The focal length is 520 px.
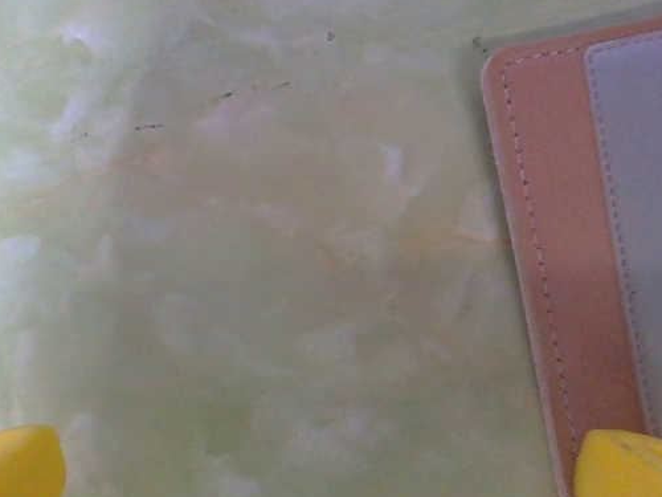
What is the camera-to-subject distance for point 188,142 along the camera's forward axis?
0.10 meters

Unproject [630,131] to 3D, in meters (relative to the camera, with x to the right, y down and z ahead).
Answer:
(0.056, -0.022, 0.099)

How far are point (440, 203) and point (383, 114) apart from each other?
2.1 centimetres

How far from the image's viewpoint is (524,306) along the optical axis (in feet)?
0.32

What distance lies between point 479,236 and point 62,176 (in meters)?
0.08

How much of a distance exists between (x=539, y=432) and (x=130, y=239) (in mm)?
87

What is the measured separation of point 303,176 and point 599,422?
0.234 feet

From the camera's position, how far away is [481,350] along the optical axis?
0.323ft

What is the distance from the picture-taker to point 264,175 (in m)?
0.10

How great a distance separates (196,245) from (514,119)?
66mm

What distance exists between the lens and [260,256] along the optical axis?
0.10m

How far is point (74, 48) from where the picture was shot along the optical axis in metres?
0.11

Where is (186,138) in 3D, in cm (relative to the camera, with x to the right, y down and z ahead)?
(-2.9, -2.2, 10.4)

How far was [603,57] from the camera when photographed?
0.10 meters

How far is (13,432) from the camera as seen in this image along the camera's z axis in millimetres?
83

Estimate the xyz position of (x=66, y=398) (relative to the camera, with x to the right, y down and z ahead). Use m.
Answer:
(-0.053, 0.030, 0.101)

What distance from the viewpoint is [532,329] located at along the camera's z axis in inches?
3.86

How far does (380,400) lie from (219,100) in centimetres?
6.7
